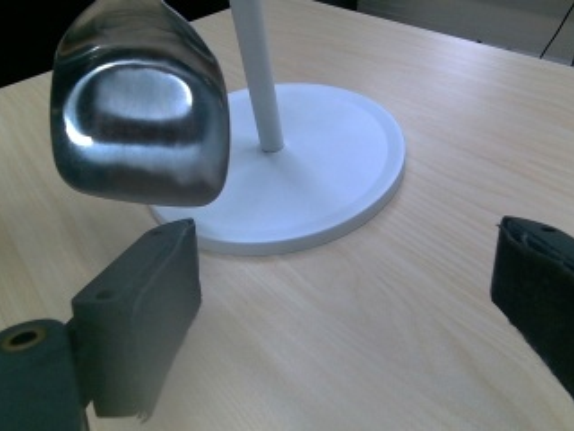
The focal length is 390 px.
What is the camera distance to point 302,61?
0.45m

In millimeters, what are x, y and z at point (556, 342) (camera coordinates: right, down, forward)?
(54, 25, 74)

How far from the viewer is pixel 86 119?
0.16 metres

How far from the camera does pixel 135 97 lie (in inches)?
6.22

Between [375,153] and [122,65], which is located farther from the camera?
[375,153]

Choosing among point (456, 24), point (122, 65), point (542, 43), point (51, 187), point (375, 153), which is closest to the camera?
point (122, 65)

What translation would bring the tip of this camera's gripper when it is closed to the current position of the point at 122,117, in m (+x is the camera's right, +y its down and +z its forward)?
(-0.081, -0.045, 0.047)

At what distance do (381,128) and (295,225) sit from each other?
4.86 inches

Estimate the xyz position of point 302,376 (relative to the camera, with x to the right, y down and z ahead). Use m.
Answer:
(0.008, 0.078, 0.190)

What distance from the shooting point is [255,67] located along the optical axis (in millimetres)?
260

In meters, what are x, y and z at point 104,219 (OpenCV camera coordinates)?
(-0.132, 0.003, 0.292)

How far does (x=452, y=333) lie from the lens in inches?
7.68

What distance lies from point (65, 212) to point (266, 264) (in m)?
0.17

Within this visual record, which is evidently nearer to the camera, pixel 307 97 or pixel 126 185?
pixel 126 185

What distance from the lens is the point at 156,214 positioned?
27.8cm

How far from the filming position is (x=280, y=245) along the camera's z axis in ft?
0.80

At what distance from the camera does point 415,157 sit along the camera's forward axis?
0.30 meters

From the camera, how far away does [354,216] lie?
246mm

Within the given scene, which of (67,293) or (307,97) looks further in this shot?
(307,97)

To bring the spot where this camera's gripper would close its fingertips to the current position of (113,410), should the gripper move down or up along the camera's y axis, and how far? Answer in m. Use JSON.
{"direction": "down", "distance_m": 0.027}

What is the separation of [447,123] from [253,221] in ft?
0.64

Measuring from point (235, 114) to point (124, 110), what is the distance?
205mm

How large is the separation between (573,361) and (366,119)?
0.28 meters

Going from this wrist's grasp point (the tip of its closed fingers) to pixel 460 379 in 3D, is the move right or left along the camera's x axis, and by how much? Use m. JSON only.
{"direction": "right", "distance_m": 0.066}

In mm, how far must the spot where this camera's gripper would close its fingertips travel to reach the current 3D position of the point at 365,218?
146

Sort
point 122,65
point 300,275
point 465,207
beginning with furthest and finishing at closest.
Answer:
point 465,207
point 300,275
point 122,65

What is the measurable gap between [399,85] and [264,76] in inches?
7.06
